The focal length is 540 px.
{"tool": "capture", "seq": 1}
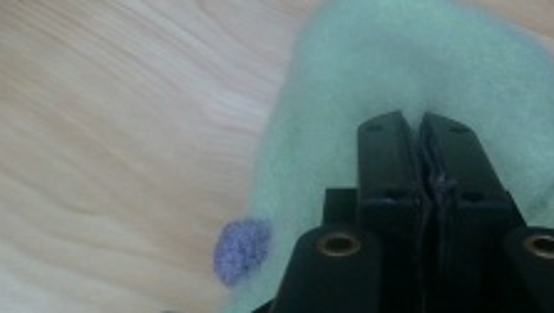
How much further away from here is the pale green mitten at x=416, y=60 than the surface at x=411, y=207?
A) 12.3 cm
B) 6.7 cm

B

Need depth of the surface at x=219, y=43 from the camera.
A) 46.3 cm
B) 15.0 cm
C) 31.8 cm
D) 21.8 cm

D

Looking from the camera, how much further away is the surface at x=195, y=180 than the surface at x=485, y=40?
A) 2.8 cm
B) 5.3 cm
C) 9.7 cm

B

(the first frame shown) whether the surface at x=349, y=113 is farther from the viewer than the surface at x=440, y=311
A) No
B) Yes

B

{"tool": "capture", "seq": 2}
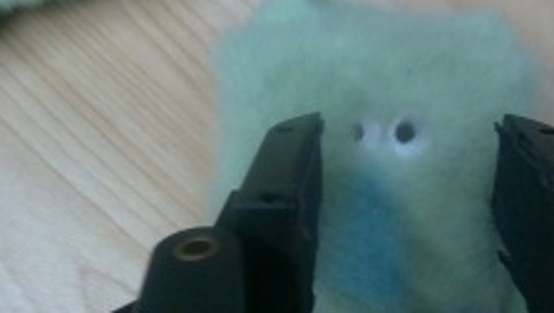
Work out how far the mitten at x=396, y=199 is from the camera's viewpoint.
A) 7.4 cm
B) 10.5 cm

B

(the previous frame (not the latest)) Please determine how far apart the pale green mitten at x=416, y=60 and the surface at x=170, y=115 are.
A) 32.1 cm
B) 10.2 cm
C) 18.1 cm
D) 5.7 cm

B

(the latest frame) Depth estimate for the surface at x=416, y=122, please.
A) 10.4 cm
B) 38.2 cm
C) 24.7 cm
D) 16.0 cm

A

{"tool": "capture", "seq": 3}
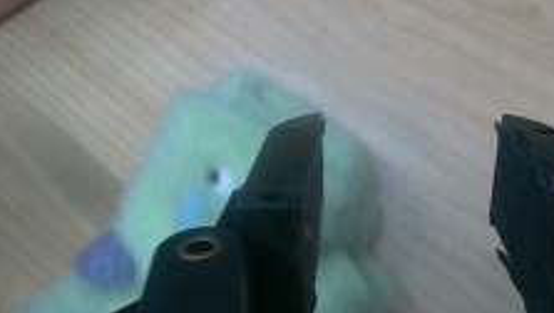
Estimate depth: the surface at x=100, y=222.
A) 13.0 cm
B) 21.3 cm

B

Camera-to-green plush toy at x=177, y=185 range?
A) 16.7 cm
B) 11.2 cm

A

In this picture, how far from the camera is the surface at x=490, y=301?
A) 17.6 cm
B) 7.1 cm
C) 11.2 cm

A

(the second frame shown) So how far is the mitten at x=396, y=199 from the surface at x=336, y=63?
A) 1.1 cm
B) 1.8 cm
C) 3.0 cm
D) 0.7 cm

C

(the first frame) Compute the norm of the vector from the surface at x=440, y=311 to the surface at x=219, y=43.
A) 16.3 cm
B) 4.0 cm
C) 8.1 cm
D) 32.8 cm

A

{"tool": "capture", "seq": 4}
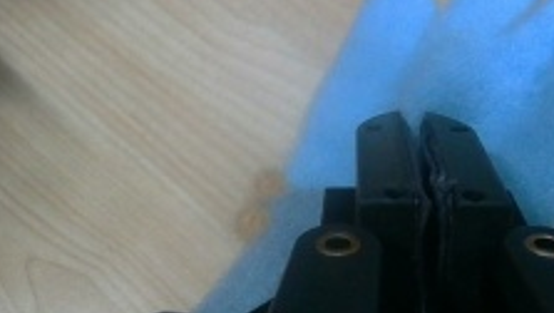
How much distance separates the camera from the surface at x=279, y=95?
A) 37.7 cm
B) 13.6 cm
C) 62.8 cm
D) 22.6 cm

D

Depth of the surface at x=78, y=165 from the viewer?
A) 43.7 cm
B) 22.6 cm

B

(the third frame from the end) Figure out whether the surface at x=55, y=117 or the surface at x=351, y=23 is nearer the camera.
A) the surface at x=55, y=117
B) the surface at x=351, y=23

B

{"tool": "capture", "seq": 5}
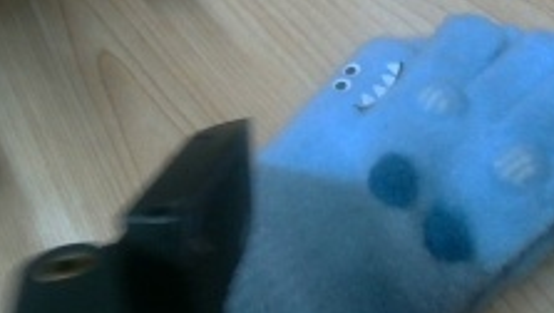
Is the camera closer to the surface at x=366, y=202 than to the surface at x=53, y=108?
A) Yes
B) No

A

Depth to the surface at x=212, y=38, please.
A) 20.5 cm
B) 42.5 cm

A

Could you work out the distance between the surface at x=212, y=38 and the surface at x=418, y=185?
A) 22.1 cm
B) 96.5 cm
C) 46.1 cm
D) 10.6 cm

D

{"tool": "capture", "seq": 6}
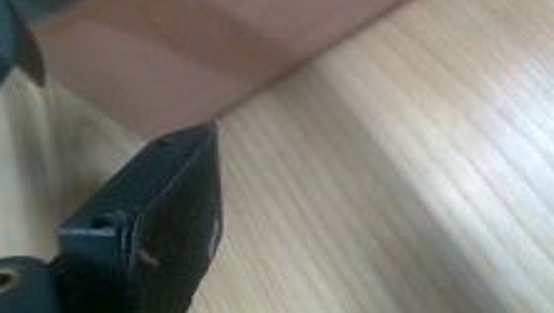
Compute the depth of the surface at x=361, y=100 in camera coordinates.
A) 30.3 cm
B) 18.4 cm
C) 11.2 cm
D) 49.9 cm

B

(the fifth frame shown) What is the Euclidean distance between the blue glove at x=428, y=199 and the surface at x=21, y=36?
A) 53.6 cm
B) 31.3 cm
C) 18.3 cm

C

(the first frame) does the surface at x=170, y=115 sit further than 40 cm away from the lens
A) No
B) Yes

A

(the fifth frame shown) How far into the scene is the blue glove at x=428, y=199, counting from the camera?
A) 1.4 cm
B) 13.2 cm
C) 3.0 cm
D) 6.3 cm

B

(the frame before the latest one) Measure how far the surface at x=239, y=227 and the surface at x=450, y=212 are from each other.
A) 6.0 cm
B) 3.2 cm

A

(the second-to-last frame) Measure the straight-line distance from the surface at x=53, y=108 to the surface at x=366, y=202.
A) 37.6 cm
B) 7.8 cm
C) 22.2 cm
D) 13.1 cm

D

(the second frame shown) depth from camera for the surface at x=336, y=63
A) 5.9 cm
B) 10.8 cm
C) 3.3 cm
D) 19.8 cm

B

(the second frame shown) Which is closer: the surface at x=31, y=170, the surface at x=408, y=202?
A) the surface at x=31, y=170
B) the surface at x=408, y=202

B

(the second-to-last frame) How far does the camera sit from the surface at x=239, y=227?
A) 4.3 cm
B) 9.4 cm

B

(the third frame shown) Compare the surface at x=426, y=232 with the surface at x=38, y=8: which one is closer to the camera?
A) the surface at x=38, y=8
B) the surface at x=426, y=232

B

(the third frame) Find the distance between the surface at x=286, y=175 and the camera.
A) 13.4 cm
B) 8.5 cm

B

